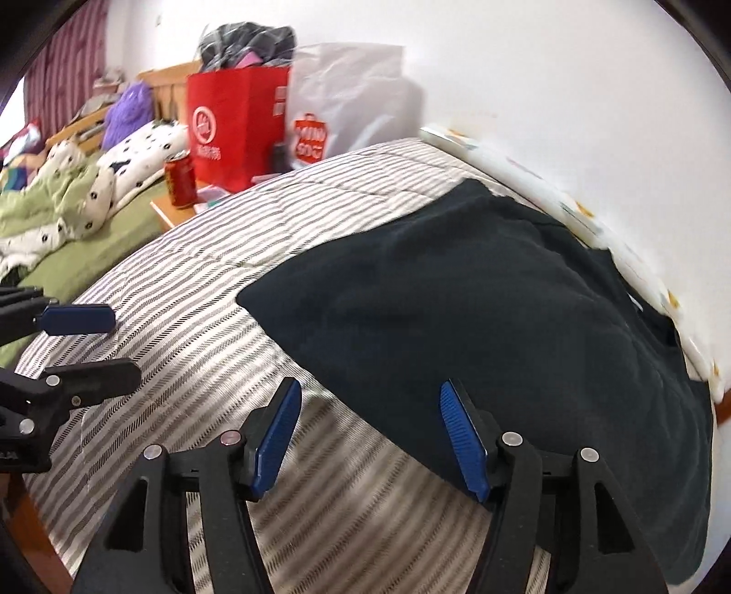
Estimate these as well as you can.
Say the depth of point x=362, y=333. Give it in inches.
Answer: 5.9 inches
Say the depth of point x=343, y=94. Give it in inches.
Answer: 14.2 inches
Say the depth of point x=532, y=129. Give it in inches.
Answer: 13.0 inches
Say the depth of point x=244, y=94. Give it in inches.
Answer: 13.9 inches
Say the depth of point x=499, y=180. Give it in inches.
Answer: 14.8 inches
